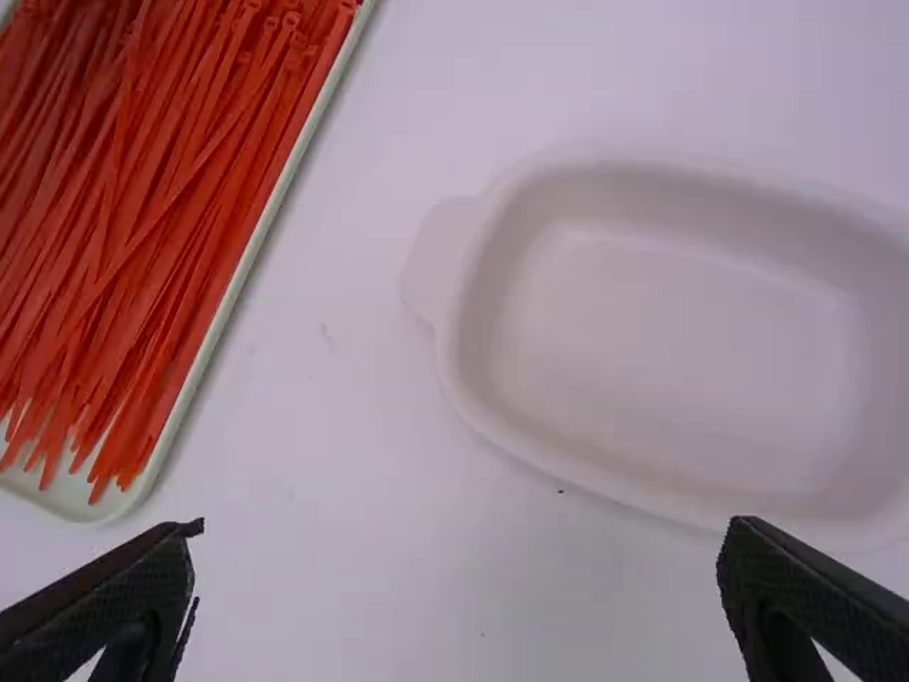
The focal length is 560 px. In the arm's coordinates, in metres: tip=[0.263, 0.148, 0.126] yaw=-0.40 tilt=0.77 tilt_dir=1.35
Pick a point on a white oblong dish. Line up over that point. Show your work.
White oblong dish: pixel (668, 341)
Going straight down, the gripper lands at: (524, 532)
Offset right in the picture: about 0.070 m
Offset up in the picture: about 0.083 m
Picture right, in the arm's axes = (cos(yaw), sin(yaw)) = (cos(-0.40), sin(-0.40)) = (0.921, -0.389)
Picture up, in the arm's axes = (-sin(yaw), cos(yaw)) = (0.389, 0.921)
Move = offset right * picture right + offset up * picture up = 0.070 * (0.921, -0.389) + 0.083 * (0.389, 0.921) = (0.097, 0.049) m
Target = tip + move = (0.263, 0.148) + (0.097, 0.049) = (0.360, 0.197) m
Distance to move = sqrt(0.097^2 + 0.049^2) = 0.109 m
Lined up to begin with (within 0.02 m)? 0.109 >= 0.02, so no
